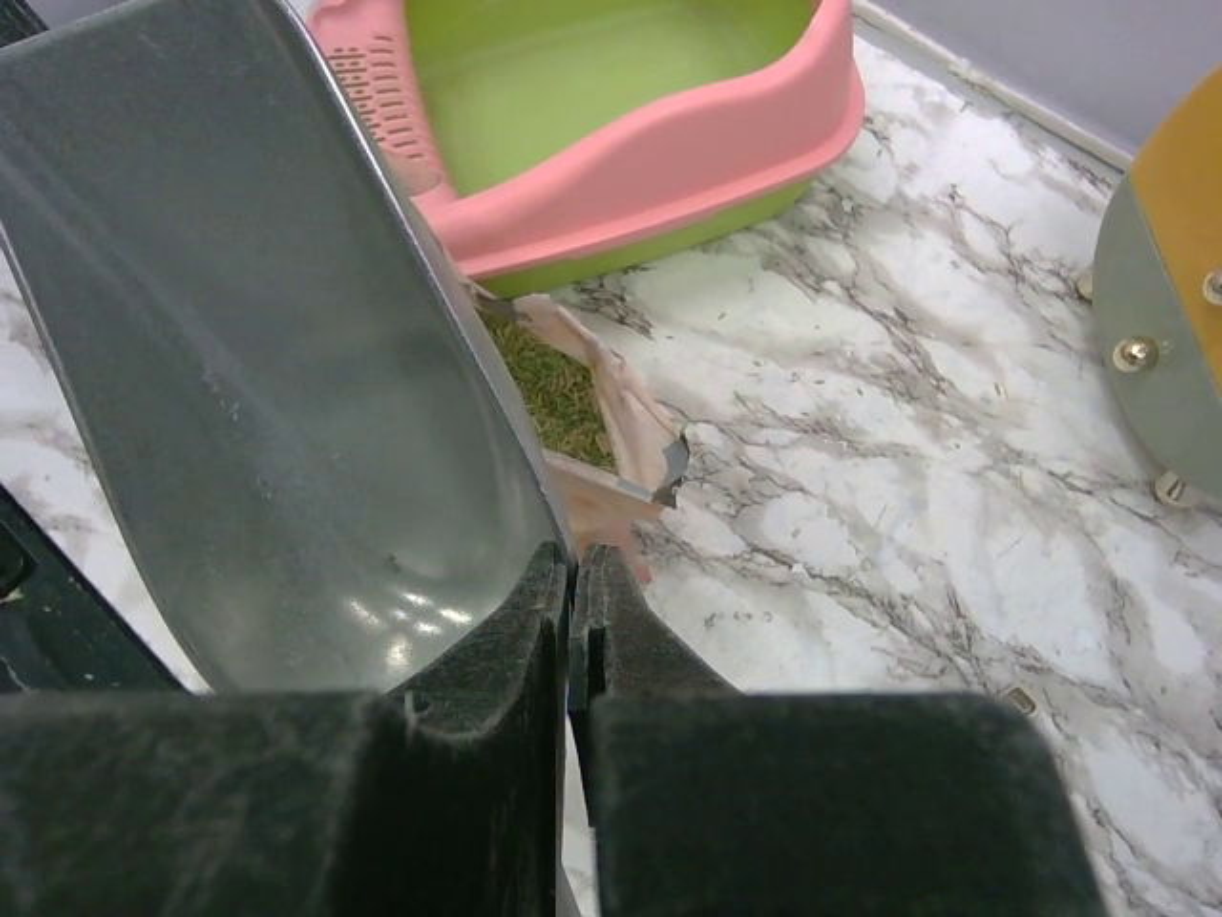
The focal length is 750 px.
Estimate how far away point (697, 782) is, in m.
0.032
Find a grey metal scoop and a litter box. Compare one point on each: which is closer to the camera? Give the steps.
Grey metal scoop: at (294, 400), depth ~ 15.0 cm
Litter box: at (608, 134), depth ~ 42.5 cm
Depths: 15.0 < 42.5
Closer to the camera: grey metal scoop
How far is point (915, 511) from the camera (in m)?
0.488
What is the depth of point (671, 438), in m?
0.312
